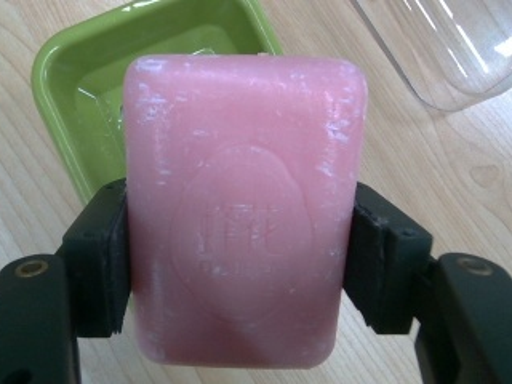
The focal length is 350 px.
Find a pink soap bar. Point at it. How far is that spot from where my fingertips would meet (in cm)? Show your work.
Where the fingertips would meet: at (239, 212), depth ≈ 11.2 cm
Pink soap bar: at (244, 208), depth ≈ 7.3 cm
Ahead = object depth - fingertip depth = 7.3 - 11.2 = -3.9 cm
Right of the fingertips ≈ -0.2 cm
Down from the fingertips ≈ -0.3 cm
Total distance = √(ahead² + right² + down²) = √((-3.9)² + (-0.2)² + (-0.3)²) = 3.9 cm
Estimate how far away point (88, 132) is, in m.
0.140
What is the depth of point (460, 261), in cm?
6.8
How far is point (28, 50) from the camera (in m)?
0.165
